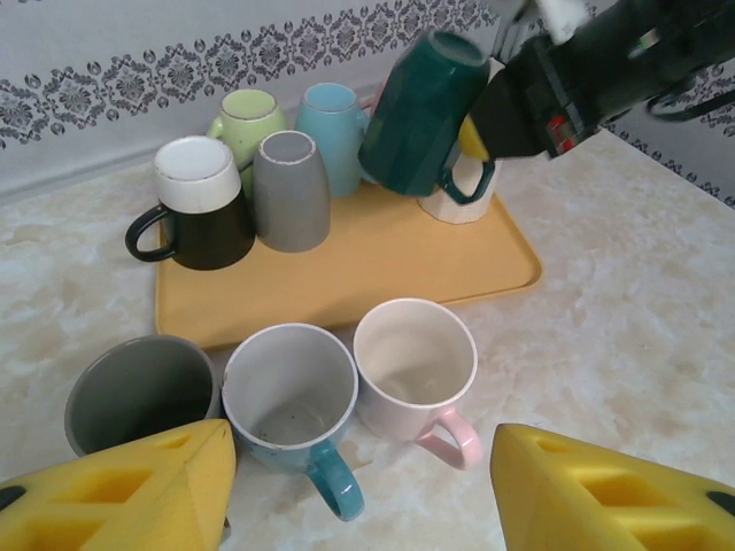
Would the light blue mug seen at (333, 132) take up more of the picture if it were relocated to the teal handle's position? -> yes
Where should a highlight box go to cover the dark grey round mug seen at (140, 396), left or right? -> left
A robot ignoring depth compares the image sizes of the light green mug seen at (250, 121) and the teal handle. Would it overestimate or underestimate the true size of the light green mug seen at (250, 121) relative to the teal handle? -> underestimate
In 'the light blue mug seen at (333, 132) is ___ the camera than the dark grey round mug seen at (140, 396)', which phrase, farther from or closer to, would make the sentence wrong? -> closer to
